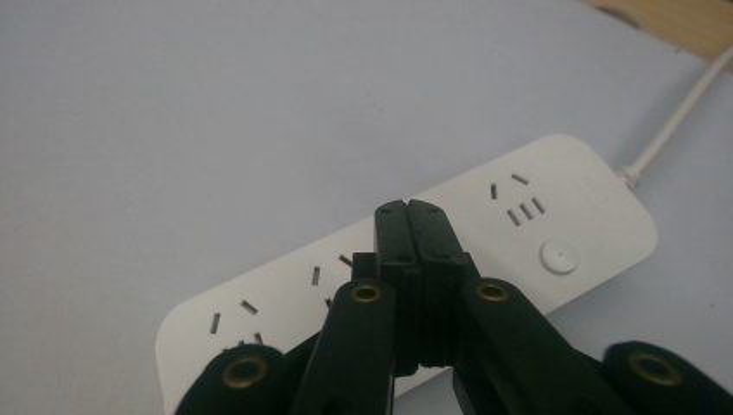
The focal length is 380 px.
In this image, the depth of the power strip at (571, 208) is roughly 16 centimeters.
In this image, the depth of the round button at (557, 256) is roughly 15 centimeters.
